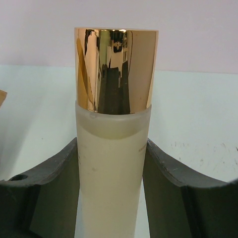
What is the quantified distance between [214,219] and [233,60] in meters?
0.525

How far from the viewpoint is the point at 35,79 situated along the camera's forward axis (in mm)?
456

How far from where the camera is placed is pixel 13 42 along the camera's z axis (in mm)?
452

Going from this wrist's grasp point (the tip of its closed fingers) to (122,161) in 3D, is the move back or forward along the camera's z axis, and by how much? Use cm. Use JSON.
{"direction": "back", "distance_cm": 3.9}

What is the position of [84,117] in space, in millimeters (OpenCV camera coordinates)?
(-18, -1, 103)

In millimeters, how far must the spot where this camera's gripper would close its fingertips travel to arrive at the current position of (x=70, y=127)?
226

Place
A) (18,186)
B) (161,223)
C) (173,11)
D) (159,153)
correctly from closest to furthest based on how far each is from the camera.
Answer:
(18,186)
(161,223)
(159,153)
(173,11)

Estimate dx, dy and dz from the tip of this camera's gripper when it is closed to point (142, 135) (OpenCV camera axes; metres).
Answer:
(0.019, -0.006, -0.037)

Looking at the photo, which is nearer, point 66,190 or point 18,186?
point 18,186

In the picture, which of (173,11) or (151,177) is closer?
(151,177)

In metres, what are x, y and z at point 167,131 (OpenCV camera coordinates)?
(0.089, 0.022, 0.364)

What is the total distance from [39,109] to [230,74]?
0.472 m

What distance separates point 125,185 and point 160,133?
253 mm

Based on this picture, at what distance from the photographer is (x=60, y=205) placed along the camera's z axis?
8.6 centimetres

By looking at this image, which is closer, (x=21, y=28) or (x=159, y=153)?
(x=159, y=153)

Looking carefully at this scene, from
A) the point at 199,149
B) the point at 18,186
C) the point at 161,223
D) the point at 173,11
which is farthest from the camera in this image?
the point at 173,11

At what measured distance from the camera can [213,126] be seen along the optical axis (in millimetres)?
380

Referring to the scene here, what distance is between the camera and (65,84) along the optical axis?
45.0cm

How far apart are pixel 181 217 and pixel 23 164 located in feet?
0.964

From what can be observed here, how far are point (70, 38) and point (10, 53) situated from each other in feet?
0.534

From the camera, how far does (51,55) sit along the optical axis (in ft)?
1.554

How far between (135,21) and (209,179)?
410mm

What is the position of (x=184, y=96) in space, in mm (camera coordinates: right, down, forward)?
(144, -51, 439)

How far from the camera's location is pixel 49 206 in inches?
2.82

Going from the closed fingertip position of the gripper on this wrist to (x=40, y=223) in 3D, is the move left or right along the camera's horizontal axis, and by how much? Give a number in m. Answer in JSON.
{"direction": "left", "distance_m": 0.021}

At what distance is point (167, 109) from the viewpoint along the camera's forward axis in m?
0.407

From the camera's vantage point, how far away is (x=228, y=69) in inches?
19.44
